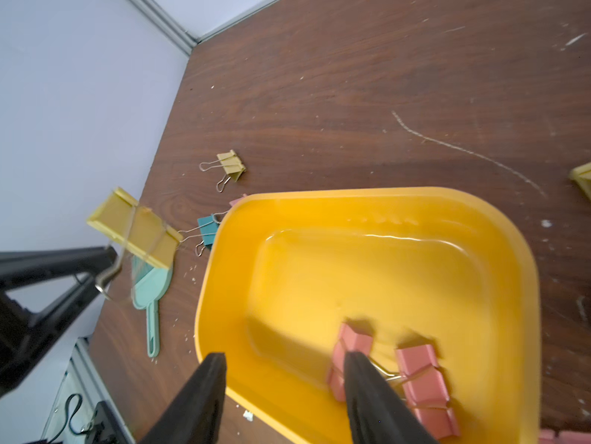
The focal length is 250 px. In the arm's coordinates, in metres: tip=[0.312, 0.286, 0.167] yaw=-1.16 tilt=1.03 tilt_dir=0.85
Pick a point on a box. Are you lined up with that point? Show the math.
Box: pixel (369, 270)
Spot straight below the gripper: (378, 357)
Gap right in the image: about 0.003 m
Gap up in the image: about 0.065 m
Image right, in the arm's axes = (cos(yaw), sin(yaw)) = (cos(-1.16), sin(-1.16)) = (0.399, -0.917)
Image up, in the arm's axes = (-sin(yaw), cos(yaw)) = (0.917, 0.399)
Move = gap right * image right + gap up * image up = 0.003 * (0.399, -0.917) + 0.065 * (0.917, 0.399) = (0.061, 0.023) m
Goal = tip + move = (0.312, 0.286) + (0.061, 0.023) = (0.373, 0.309) m
Distance to move = sqrt(0.061^2 + 0.023^2) = 0.065 m
Lined up (within 0.02 m)? 0.065 >= 0.02, so no
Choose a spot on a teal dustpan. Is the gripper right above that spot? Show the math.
Teal dustpan: pixel (152, 285)
Spot straight below the gripper: (378, 357)
Gap right in the image: about -0.368 m
Gap up in the image: about 0.095 m
Image right, in the arm's axes = (cos(yaw), sin(yaw)) = (cos(-1.16), sin(-1.16)) = (0.399, -0.917)
Image up, in the arm's axes = (-sin(yaw), cos(yaw)) = (0.917, 0.399)
Move = gap right * image right + gap up * image up = -0.368 * (0.399, -0.917) + 0.095 * (0.917, 0.399) = (-0.060, 0.375) m
Goal = tip + move = (0.312, 0.286) + (-0.060, 0.375) = (0.252, 0.661) m
Distance to move = sqrt((-0.060)^2 + 0.375^2) = 0.380 m
Lined up (within 0.02 m)? 0.380 >= 0.02, so no
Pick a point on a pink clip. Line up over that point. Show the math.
Pink clip: pixel (350, 344)
Spot straight below the gripper: (378, 357)
Gap right in the image: about -0.018 m
Gap up in the image: about 0.009 m
Image right, in the arm's axes = (cos(yaw), sin(yaw)) = (cos(-1.16), sin(-1.16)) = (0.399, -0.917)
Image up, in the arm's axes = (-sin(yaw), cos(yaw)) = (0.917, 0.399)
Move = gap right * image right + gap up * image up = -0.018 * (0.399, -0.917) + 0.009 * (0.917, 0.399) = (0.001, 0.020) m
Goal = tip + move = (0.312, 0.286) + (0.001, 0.020) = (0.313, 0.306) m
Distance to move = sqrt(0.001^2 + 0.020^2) = 0.02002 m
Already lined up (within 0.02 m)? 0.02002 >= 0.02, so no
